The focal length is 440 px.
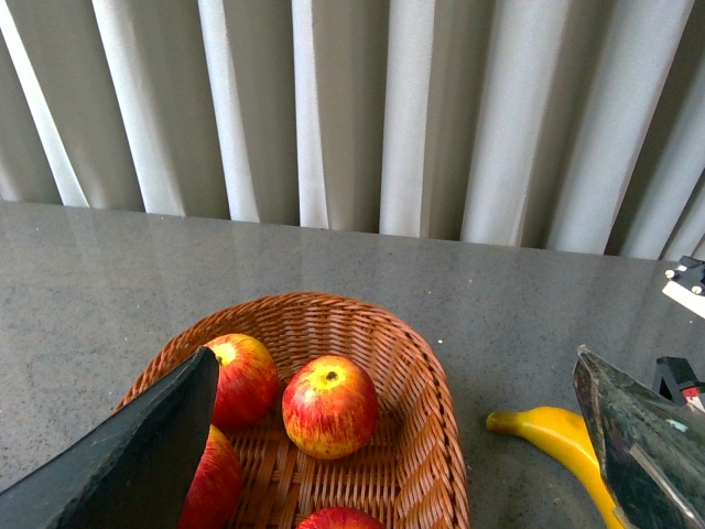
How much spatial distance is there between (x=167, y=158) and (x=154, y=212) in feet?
0.379

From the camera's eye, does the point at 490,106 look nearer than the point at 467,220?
Yes

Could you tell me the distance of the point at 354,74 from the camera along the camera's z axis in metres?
0.565

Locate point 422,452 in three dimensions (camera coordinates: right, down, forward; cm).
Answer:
(4.7, 12.1, 29.2)

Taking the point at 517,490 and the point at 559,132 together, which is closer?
the point at 517,490

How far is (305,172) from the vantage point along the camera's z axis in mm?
636

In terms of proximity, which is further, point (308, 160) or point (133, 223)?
point (133, 223)

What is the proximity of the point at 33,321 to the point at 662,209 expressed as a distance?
0.802m

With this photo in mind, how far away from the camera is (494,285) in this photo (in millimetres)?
561

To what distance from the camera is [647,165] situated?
1.929ft

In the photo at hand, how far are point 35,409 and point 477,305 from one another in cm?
45.6

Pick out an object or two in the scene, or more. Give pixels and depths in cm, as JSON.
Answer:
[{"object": "pale pleated curtain", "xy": [441, 110], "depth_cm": 56.5}]

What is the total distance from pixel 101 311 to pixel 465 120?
51.8cm

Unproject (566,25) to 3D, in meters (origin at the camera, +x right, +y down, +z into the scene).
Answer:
(0.247, -0.281, 0.499)

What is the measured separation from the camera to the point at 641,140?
545 mm

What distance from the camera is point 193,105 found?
0.652 metres

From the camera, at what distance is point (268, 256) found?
0.616 m

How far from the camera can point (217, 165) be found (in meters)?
0.709
